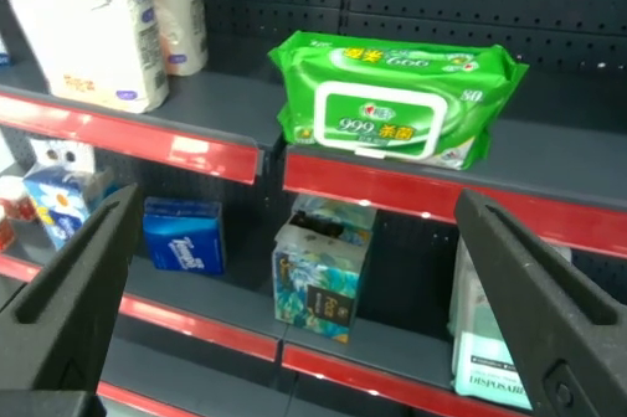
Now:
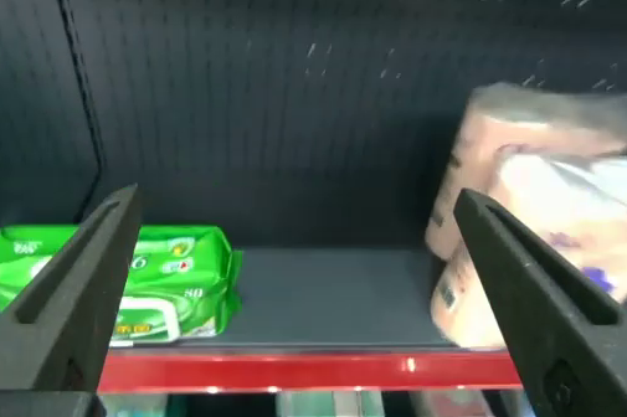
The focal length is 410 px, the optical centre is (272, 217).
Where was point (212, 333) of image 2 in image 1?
[459, 165]
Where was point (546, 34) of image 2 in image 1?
out of view
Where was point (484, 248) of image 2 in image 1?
on the gripper
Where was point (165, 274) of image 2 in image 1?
[449, 72]
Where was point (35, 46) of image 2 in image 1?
out of view
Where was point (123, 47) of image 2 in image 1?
out of view
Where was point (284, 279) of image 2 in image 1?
[531, 145]
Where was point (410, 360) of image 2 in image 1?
out of view
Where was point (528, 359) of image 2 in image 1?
on the gripper
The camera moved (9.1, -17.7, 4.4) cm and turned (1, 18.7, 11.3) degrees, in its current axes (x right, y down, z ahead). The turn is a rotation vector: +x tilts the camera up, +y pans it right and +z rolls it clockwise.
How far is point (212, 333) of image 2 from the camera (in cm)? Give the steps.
In image 1: (459, 165)
Lens distortion: small
Corrected for the turn = (459, 165) rotated by (-1, -18.7, -11.3) degrees = (303, 156)
Disparity in y = 156 - 333 = -177 px
Pixels from centre = 156 - 217 = -61 px
Depth = (focal length * move down - pixels from centre * move ahead) / disparity = (410 * (-17.7) - (-61) * 4.4) / (-177) = (-7257 - (-268.4)) / (-177) = -6988.6 / (-177) = 39.5 cm
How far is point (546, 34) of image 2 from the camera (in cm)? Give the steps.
In image 1: out of view, so can't triangulate
Depth by eye ~ 50.6 cm
